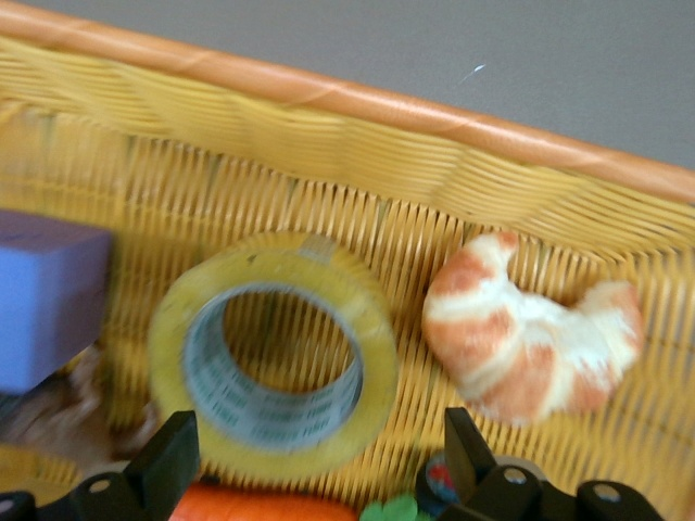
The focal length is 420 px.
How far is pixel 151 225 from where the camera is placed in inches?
8.54

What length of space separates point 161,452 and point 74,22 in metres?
0.140

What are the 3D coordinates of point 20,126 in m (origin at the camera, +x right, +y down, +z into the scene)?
(-0.160, -0.066, 0.201)

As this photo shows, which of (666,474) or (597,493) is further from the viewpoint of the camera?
(666,474)

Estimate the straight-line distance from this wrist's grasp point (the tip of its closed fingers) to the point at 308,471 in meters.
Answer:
0.038

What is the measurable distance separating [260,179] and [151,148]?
2.19 inches

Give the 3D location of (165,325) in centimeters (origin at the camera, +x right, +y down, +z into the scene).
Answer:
(-7.4, 2.5, 16.7)

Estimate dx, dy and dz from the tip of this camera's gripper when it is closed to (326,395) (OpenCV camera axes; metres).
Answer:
(-0.002, 0.011, 0.058)

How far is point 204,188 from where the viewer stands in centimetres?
21.2

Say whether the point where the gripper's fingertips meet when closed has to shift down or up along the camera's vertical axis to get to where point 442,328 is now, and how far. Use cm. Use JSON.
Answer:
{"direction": "up", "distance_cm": 3.0}

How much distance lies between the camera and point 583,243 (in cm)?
20.0

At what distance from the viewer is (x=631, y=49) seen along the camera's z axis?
0.197 metres

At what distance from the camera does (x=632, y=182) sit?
14.7 centimetres

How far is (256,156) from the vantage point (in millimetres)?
200

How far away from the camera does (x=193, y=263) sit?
0.221m

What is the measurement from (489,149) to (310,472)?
0.152 m

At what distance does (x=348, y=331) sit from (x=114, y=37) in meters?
0.129

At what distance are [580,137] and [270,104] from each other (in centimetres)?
15.4

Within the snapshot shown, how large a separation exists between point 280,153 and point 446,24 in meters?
0.100

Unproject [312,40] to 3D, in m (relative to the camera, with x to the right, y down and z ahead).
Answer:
(-0.018, -0.106, 0.201)

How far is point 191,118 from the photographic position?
0.173m

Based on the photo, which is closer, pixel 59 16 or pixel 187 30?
pixel 59 16

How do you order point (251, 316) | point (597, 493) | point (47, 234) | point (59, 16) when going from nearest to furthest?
point (597, 493) → point (59, 16) → point (47, 234) → point (251, 316)

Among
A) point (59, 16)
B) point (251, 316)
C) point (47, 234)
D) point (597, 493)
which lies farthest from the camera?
point (251, 316)

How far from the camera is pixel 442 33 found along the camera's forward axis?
7.78 inches

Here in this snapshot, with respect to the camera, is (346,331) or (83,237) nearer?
(346,331)

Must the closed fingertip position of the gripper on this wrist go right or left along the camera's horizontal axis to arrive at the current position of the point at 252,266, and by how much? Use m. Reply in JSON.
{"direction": "left", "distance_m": 0.025}
